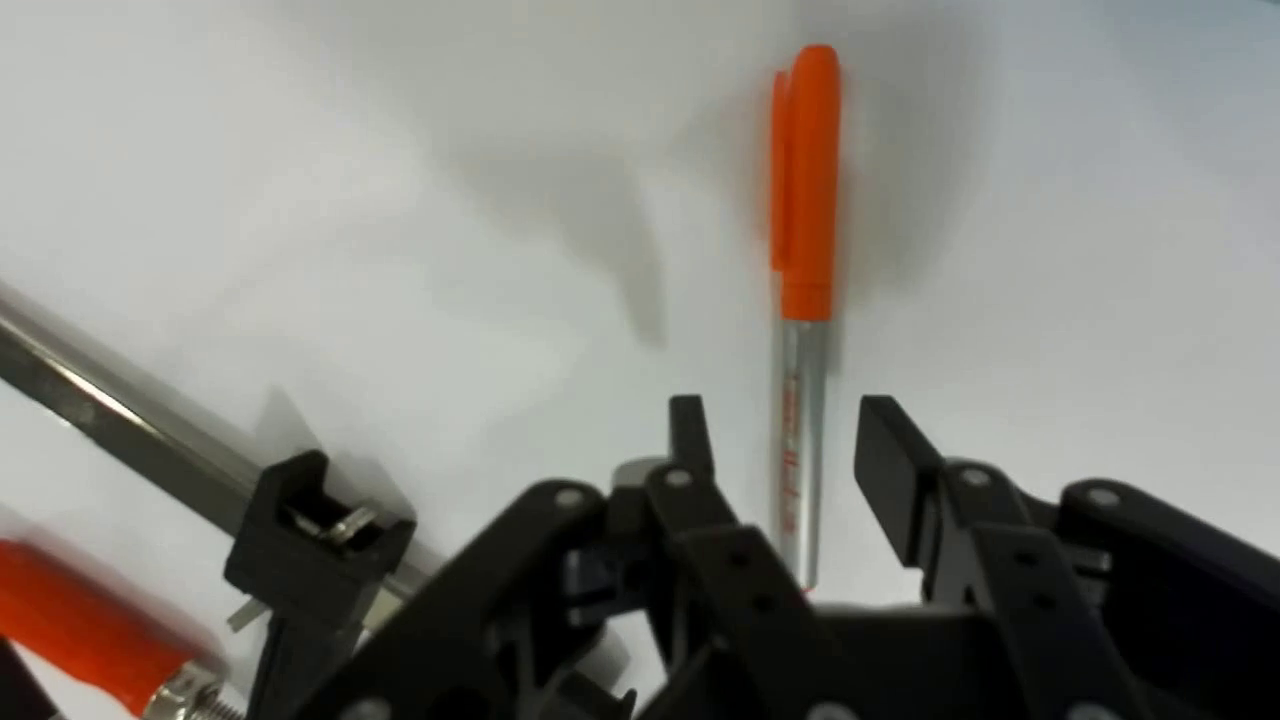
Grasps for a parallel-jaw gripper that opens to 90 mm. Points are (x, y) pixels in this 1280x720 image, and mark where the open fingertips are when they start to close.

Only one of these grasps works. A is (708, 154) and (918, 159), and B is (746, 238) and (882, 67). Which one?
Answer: A

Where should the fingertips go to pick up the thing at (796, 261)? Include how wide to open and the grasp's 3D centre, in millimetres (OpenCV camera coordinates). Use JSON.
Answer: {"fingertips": [[745, 160], [877, 161]], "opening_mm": 30, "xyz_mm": [38, -47, 172]}

